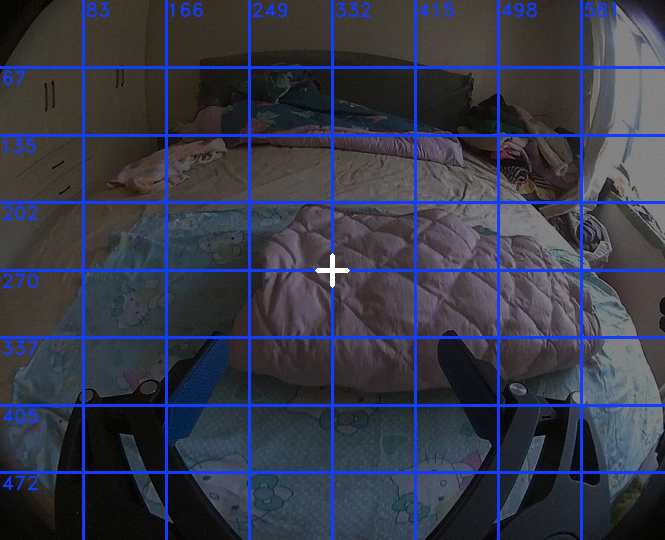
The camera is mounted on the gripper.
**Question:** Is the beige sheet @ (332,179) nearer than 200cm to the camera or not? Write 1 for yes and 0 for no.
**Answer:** 1

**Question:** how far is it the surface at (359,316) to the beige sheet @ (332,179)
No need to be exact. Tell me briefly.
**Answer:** roughly 64cm

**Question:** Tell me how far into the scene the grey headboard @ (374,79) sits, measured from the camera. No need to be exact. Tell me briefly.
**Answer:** Close to 152cm.

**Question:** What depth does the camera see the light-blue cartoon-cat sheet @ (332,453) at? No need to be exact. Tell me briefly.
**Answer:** 21cm, roughly.

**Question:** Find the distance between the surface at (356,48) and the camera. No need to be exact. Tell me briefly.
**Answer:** About 151cm.

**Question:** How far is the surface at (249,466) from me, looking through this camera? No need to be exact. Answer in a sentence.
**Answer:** It's 18cm away.

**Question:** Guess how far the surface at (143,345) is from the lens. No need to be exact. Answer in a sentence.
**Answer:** It's about 27cm away.

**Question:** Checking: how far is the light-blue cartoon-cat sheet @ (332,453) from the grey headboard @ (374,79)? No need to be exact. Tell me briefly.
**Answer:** Around 206cm.

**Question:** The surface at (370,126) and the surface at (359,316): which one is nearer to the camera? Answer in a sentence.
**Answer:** The surface at (359,316) is nearer.

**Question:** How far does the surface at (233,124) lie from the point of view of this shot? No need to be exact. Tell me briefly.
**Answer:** Approximately 109cm.

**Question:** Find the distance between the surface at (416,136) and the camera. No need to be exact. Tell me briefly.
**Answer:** About 112cm.

